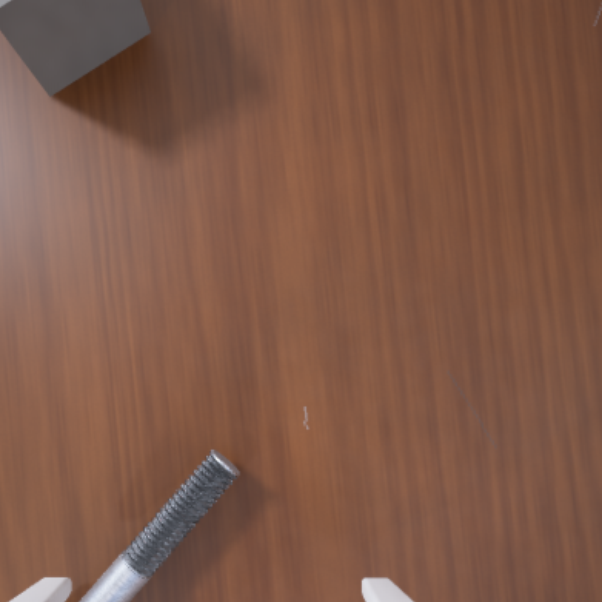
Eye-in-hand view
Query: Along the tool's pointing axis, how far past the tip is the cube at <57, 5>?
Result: 0.6 centimetres.
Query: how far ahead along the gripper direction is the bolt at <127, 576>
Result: 1.1 centimetres.
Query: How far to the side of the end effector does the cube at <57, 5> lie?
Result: Left by 4.4 centimetres.
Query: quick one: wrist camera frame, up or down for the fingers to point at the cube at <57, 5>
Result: Up.
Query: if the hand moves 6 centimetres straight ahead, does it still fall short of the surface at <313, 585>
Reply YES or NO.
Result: NO.
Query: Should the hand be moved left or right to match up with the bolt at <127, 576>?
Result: Left.
